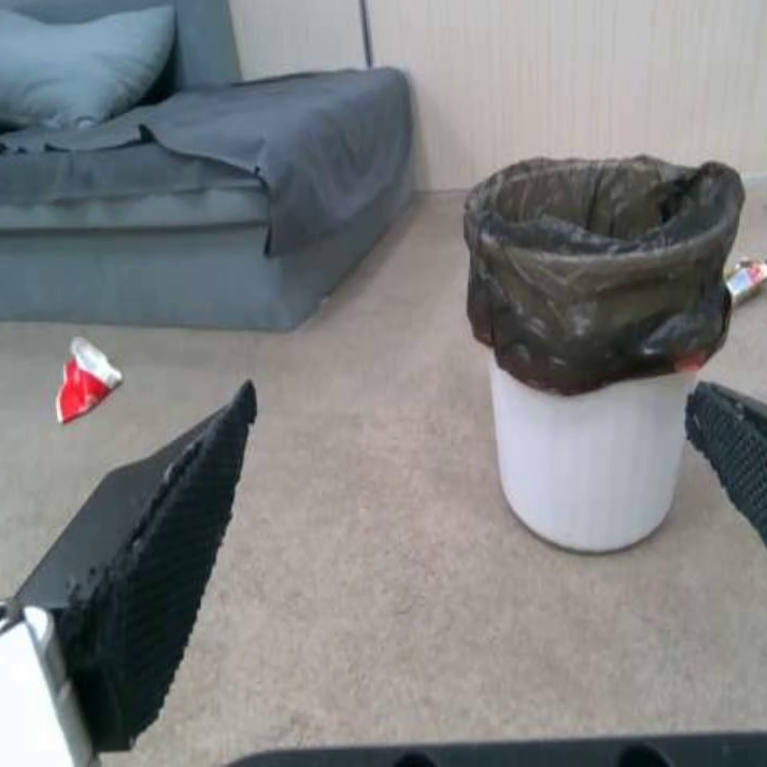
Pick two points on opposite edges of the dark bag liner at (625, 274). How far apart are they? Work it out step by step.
Actual size: about 22.5 cm
Edges: (469, 278), (722, 273)
Size in pixels = sqrt((722 - 469)^2 + (278 - 273)^2) = 253 px
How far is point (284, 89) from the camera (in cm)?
136.1
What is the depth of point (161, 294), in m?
1.160
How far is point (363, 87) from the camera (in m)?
1.303
